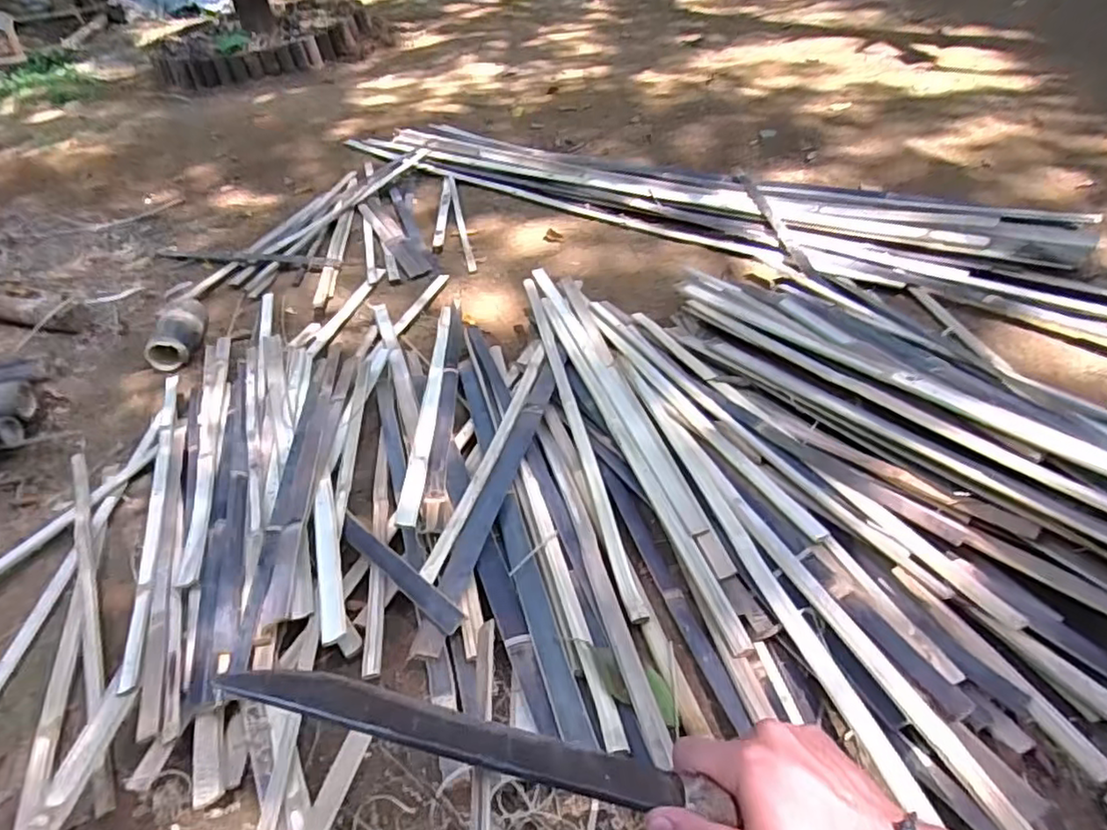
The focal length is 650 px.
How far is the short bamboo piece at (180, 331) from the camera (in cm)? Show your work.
Edges: (192, 298), (162, 372)
True size ~ 20.9 cm
Apparent size = sqrt((192 - 162)**2 + (372 - 298)**2) = 80 px
Depth = focal length * true size / apparent size = 650 * 20.9 / 80 = 169.8 cm
